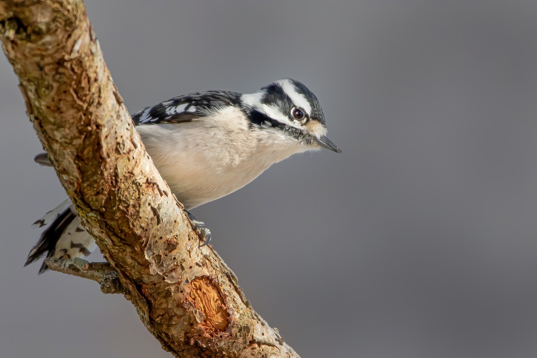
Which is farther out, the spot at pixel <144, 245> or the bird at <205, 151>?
The bird at <205, 151>.
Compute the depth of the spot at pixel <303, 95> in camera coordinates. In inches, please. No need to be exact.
About 14in.
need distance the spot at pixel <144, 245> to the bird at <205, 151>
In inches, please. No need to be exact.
About 3in.
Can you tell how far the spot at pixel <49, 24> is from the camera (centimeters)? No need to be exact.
About 20cm.
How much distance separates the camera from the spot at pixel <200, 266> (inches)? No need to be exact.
About 11in.
